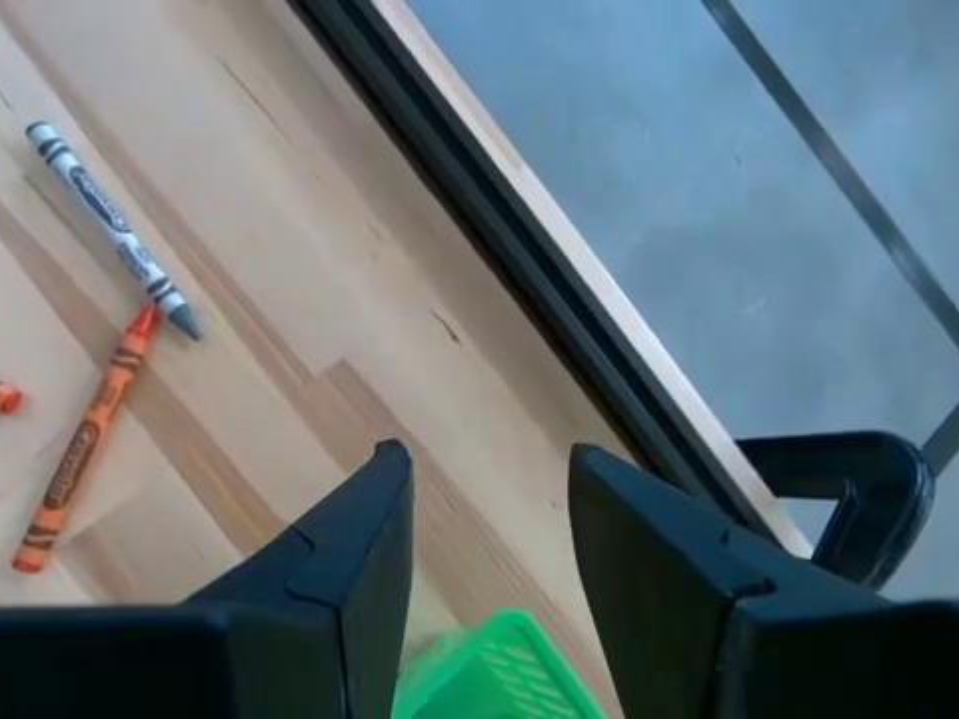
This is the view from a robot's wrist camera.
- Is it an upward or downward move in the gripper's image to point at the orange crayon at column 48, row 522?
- Down.
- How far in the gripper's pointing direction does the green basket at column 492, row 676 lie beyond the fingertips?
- Roughly 0.082 m.
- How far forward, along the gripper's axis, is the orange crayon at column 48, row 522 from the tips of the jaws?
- Roughly 0.076 m.
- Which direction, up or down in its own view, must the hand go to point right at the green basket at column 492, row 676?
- Down.
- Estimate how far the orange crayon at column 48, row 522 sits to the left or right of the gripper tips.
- Left 0.134 m.
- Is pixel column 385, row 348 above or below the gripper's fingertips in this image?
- Above.
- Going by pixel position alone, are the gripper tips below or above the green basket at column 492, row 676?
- Above.
